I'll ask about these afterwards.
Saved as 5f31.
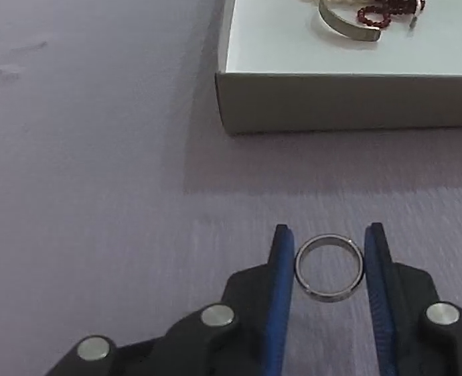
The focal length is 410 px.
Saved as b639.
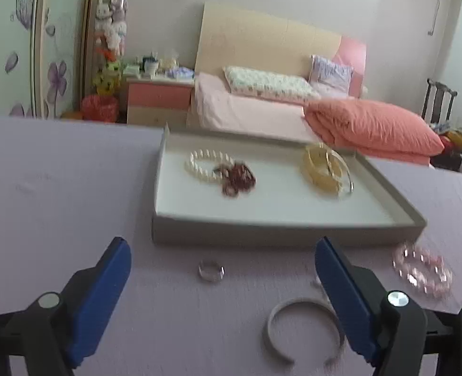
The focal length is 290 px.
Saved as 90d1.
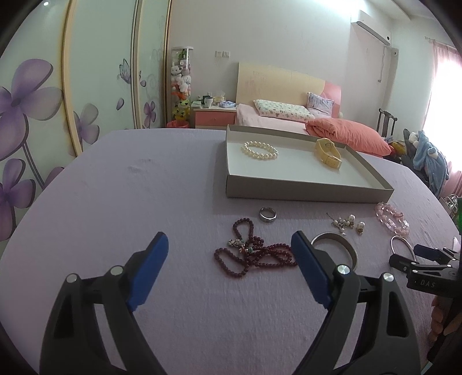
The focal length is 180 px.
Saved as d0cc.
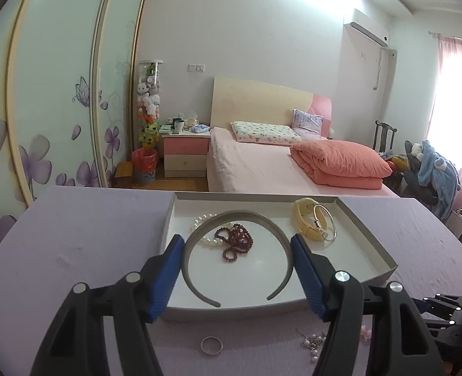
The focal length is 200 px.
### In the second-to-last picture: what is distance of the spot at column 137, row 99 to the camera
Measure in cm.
116.8

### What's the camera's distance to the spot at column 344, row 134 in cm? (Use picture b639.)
128.1

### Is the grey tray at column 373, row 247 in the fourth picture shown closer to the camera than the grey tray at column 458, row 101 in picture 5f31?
no

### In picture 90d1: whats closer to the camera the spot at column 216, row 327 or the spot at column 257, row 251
spot at column 216, row 327

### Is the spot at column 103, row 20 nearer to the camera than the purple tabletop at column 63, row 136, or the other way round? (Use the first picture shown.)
purple tabletop at column 63, row 136

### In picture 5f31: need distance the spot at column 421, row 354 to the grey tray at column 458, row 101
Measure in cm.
13.4

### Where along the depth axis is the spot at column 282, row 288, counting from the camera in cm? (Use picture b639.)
24.2

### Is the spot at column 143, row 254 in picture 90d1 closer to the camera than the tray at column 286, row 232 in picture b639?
yes

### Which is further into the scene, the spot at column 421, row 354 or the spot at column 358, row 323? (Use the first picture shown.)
spot at column 358, row 323

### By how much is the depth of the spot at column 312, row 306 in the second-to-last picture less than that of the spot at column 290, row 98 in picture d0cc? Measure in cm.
192.6

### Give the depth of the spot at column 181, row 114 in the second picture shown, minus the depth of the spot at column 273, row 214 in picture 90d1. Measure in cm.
175.0

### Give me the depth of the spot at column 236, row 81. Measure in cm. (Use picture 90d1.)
190.5

